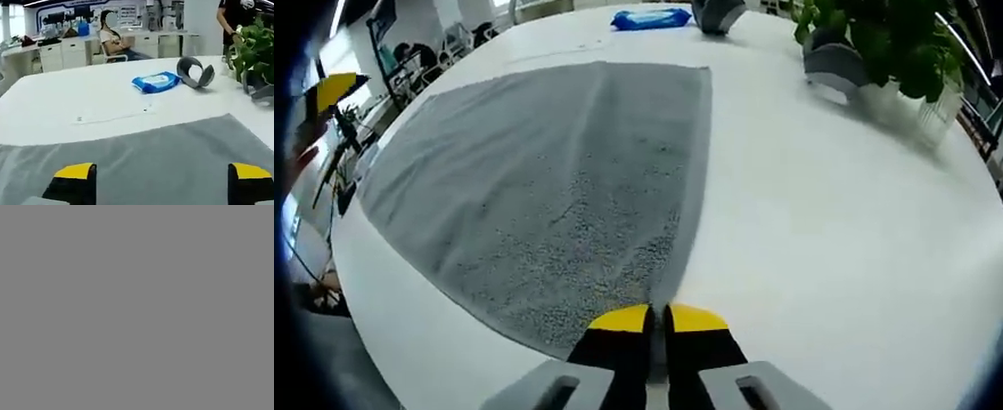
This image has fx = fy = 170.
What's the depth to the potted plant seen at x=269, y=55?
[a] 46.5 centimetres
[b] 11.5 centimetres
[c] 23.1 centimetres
[a]
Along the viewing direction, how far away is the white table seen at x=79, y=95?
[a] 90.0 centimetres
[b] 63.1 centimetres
[b]
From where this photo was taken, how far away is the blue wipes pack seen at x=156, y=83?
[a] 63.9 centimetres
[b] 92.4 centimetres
[a]
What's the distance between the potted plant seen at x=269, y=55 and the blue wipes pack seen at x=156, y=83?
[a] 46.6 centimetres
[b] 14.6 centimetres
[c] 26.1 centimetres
[a]
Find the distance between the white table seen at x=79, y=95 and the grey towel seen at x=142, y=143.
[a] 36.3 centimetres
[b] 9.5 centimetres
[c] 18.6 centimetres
[a]
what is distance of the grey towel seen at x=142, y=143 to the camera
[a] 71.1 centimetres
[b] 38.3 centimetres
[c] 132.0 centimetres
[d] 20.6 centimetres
[b]
